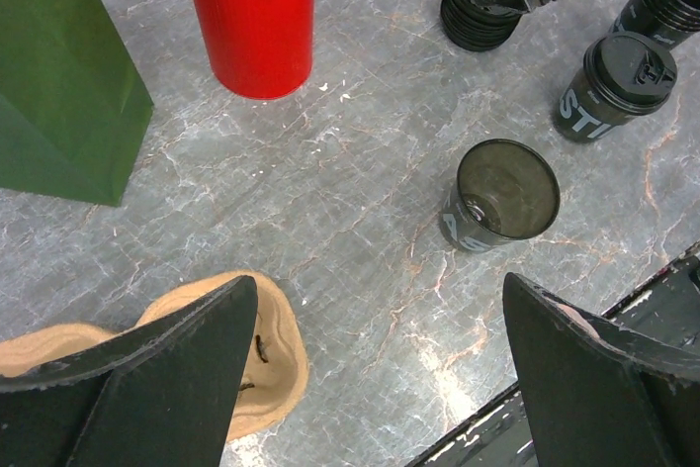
* **TCP lateral offset to the black lid located at <634, 61>:** Right 9.6 inches
* **the black cup located at <619, 88> left-right offset:** Right 8.7 inches
* **depth at the black cup located at <619, 88>:** 15.4 inches
